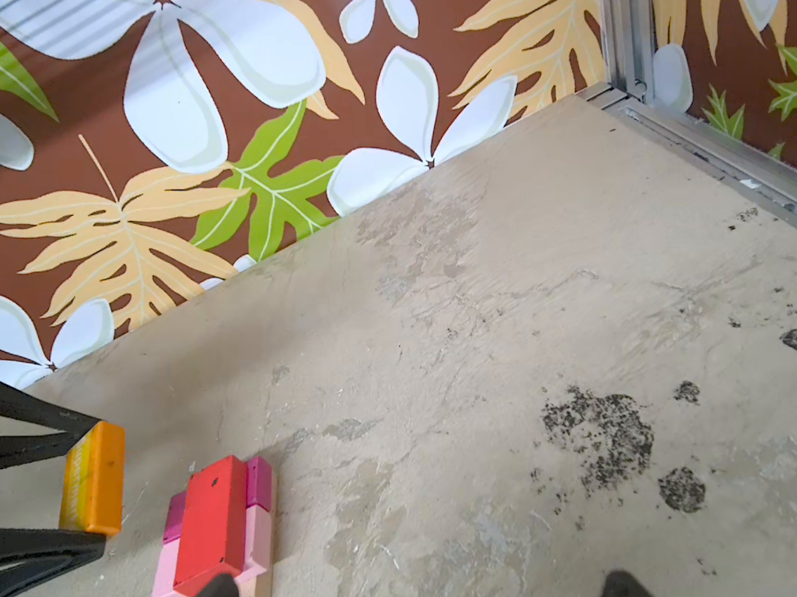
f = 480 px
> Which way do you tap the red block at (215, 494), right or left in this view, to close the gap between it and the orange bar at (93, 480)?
left
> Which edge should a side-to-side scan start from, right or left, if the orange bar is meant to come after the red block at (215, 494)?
right
